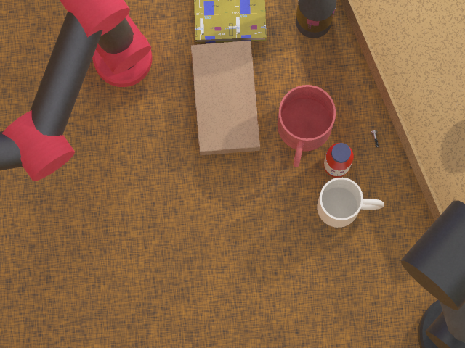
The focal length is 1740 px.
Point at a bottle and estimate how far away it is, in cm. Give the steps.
Position in the image: (338, 160)
Endpoints: (325, 156), (351, 164)
Apparent span = sqrt((351 - 325)**2 + (164 - 156)**2) = 27 px
Physical span ~ 4.3 cm
Depth = focal length * physical span / apparent span = 1740 * 4.3 / 27 = 277.1 cm
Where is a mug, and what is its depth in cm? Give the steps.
Position in the image: (306, 119)
Endpoints: (282, 138), (329, 96)
Apparent span = sqrt((329 - 282)**2 + (138 - 96)**2) = 63 px
Physical span ~ 10.4 cm
Depth = focal length * physical span / apparent span = 1740 * 10.4 / 63 = 287.2 cm
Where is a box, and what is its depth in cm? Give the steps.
Position in the image: (225, 98)
Endpoints: (221, 42), (230, 152)
Apparent span = sqrt((230 - 221)**2 + (152 - 42)**2) = 110 px
Physical span ~ 18.3 cm
Depth = focal length * physical span / apparent span = 1740 * 18.3 / 110 = 289.5 cm
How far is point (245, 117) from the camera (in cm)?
282.0
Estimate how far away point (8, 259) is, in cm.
281.7
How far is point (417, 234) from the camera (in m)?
2.82
